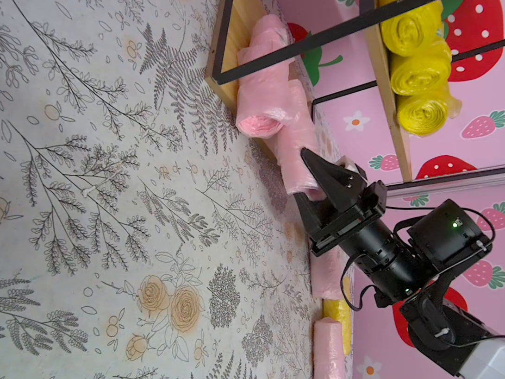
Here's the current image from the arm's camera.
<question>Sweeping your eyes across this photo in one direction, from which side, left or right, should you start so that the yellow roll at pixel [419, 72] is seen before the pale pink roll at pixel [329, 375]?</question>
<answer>right</answer>
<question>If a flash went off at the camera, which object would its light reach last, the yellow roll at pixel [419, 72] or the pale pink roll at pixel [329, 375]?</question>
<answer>the pale pink roll</answer>
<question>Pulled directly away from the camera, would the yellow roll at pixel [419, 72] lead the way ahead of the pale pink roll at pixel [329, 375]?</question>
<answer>no</answer>
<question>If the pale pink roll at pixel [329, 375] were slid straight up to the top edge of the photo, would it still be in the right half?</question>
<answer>yes</answer>
